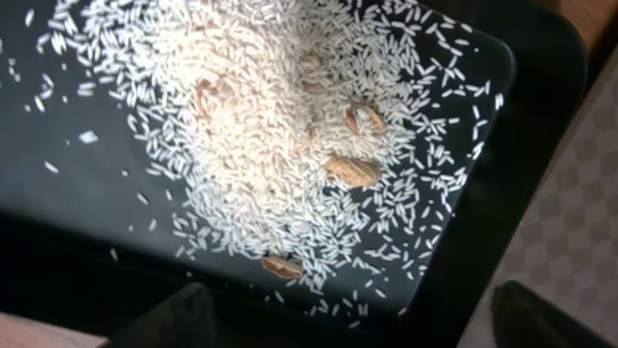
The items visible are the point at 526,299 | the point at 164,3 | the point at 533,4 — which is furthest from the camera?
the point at 164,3

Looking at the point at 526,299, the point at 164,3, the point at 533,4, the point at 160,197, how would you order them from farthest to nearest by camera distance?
1. the point at 160,197
2. the point at 164,3
3. the point at 533,4
4. the point at 526,299

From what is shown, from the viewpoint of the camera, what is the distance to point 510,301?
0.080 meters

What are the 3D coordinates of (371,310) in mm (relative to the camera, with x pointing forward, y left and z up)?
(231, -34, -73)

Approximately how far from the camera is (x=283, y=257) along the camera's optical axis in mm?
219

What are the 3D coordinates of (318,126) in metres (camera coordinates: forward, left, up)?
(0.198, -0.005, 0.022)

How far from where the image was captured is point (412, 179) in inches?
8.29

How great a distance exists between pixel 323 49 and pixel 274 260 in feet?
0.346

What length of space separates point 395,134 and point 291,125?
0.049 meters

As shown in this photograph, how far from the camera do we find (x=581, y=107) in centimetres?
20.1

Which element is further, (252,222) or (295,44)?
(252,222)

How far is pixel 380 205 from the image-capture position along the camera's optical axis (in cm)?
21.4

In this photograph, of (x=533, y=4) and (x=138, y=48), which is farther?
(x=138, y=48)

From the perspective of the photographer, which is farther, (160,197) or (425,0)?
(160,197)

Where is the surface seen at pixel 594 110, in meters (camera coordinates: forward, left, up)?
(0.202, -0.144, 0.032)

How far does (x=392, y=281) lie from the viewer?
227 mm

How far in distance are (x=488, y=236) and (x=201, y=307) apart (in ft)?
0.475

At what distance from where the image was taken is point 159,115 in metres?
0.197

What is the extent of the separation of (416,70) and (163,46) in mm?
113

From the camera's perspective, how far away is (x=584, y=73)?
0.512ft

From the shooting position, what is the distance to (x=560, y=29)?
0.158 metres

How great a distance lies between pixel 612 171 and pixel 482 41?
10.1 centimetres

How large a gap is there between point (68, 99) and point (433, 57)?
16.4cm
